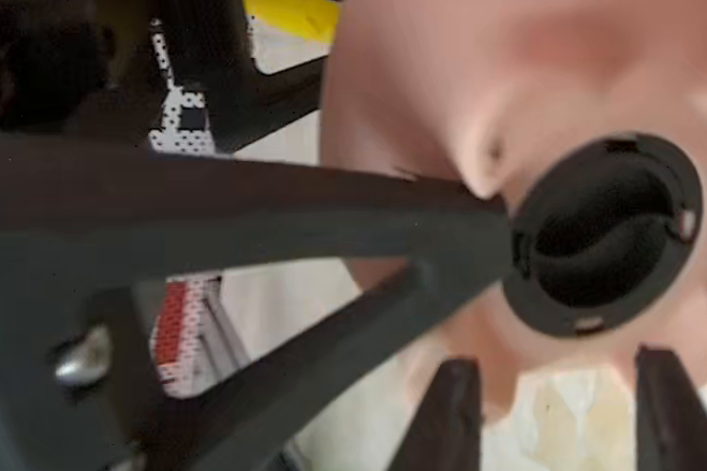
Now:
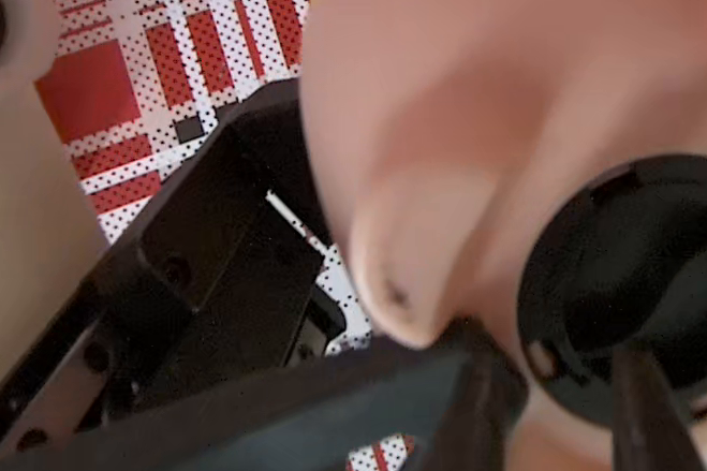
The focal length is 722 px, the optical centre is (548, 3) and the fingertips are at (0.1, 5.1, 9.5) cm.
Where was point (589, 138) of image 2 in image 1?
[629, 103]
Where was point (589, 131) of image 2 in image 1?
[632, 99]
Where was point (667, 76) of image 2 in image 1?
[693, 87]
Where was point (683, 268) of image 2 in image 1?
[621, 222]
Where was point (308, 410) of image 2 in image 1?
[369, 210]
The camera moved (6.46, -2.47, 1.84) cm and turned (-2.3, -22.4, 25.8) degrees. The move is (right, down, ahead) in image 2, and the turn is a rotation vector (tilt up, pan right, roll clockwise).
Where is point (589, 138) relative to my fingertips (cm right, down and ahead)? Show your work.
Same point in image 1: (629, 103)
Lens distortion: small
Corrected for the turn = (629, 103) rotated by (2.3, 22.4, -25.8) degrees = (970, -34)
Disparity in x = 970 − 589 = 381 px
Pixels from centre = 970 − 548 = 422 px
Depth = (focal length × move right − pixels from centre × move ahead) ÷ disparity = (722 × 6.46 − 422 × 1.84) ÷ 381 = (4664.12 − 776.48) ÷ 381 = 3887.64 ÷ 381 = 10.2 cm
Right of the camera = (x − centre x) × depth ÷ focal length = (589 − 548) × 10.2 ÷ 722 = 0.6 cm
Down from the camera = (y − centre y) × depth ÷ focal length = (138 − 3) × 10.2 ÷ 722 = 1.9 cm
Offset = (right, down, depth) − fingertips = (0.6, 1.9, 10.2) − (0.1, 5.1, 9.5) = (0.5, -3.2, 0.7) cm
Between the fingers? no
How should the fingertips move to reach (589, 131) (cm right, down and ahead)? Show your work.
Same point in image 1: (632, 99)
Lens distortion: small
Corrected for the turn = (632, 99) rotated by (2.3, 22.4, -25.8) degrees = (971, -40)
Disparity in x = 971 − 589 = 382 px
Pixels from centre = 971 − 548 = 423 px
Depth = (focal length × move right − pixels from centre × move ahead) ÷ disparity = (722 × 6.46 − 423 × 1.84) ÷ 382 = (4664.12 − 778.32) ÷ 382 = 3885.8 ÷ 382 = 10.2 cm
Right of the camera = (x − centre x) × depth ÷ focal length = (589 − 548) × 10.2 ÷ 722 = 0.6 cm
Down from the camera = (y − centre y) × depth ÷ focal length = (131 − 3) × 10.2 ÷ 722 = 1.8 cm
Offset = (right, down, depth) − fingertips = (0.6, 1.8, 10.2) − (0.1, 5.1, 9.5) = (0.5, -3.3, 0.7) cm
Between the fingers? no
